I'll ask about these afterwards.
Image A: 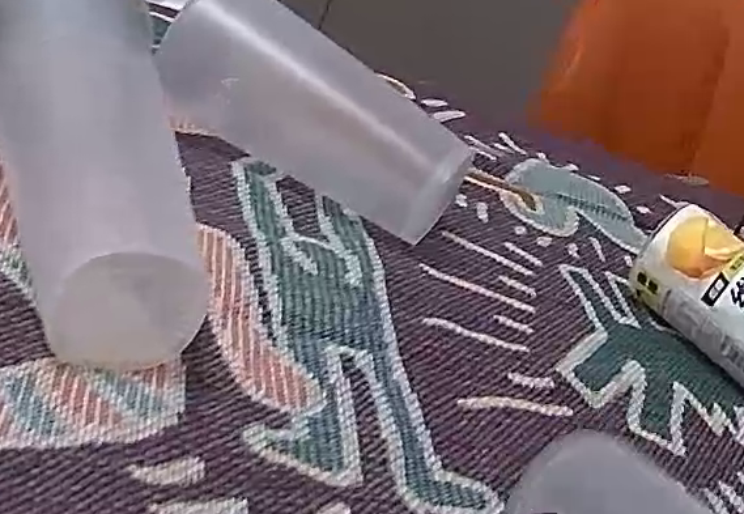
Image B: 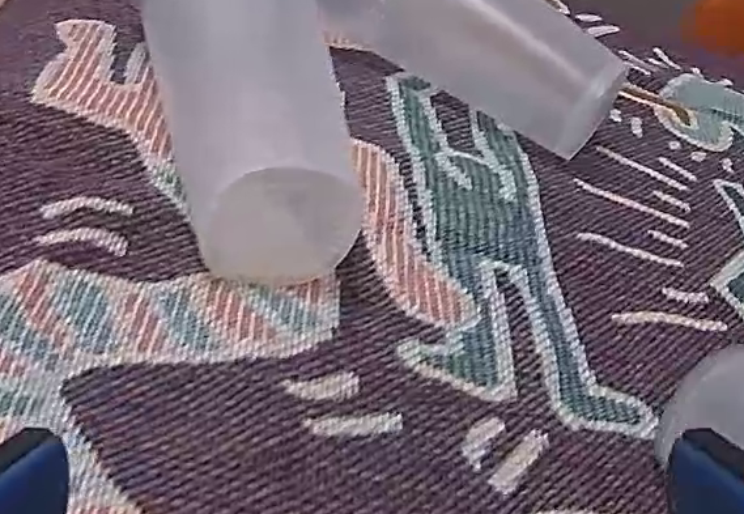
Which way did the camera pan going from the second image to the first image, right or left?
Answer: right
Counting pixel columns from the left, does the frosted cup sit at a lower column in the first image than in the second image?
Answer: yes
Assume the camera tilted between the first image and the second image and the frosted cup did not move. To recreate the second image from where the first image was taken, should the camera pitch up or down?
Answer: down
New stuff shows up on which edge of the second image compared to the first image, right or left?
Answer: left
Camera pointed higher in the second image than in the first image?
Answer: no
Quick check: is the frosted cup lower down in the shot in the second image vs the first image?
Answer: no
